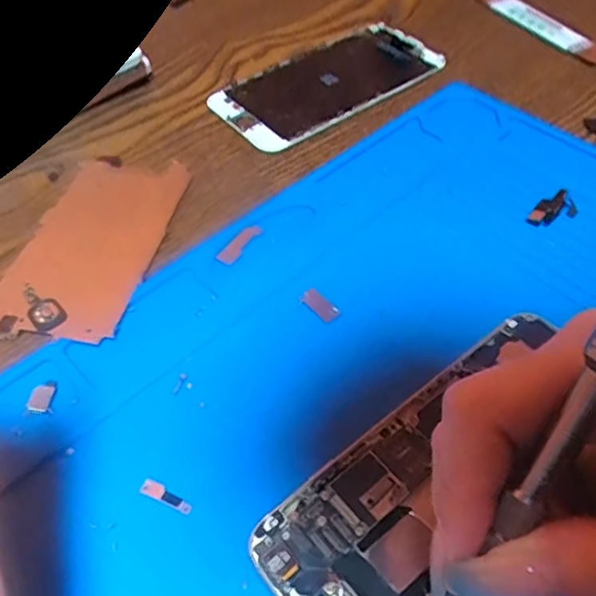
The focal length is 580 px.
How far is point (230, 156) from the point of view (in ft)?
0.975

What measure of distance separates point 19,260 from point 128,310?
0.062 metres

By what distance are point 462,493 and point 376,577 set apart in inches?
2.30

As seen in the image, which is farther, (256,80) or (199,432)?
(256,80)

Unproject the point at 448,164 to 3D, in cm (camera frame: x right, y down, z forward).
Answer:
(7.4, -6.6, 28.7)

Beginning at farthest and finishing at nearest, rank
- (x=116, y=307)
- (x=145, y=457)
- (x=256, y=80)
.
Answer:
1. (x=256, y=80)
2. (x=116, y=307)
3. (x=145, y=457)

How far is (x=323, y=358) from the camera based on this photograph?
21.8cm

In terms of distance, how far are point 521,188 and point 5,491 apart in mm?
247

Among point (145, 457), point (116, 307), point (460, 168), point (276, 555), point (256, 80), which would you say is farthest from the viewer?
point (256, 80)

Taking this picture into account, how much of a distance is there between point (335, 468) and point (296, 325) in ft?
0.203

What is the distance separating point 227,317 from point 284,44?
0.698 feet

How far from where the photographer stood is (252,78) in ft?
1.107

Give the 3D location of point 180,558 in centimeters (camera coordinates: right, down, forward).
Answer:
(-3.6, 7.9, 17.6)

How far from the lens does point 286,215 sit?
266mm

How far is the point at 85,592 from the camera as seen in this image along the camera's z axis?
0.557 ft

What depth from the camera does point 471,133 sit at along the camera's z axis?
0.300 metres

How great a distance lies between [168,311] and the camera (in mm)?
233

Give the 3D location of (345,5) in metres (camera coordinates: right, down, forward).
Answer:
(0.032, -0.197, 0.391)

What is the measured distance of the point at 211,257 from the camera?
0.831 ft

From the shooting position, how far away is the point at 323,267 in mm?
248

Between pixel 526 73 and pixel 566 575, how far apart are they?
0.303m

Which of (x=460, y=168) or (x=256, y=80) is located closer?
(x=460, y=168)
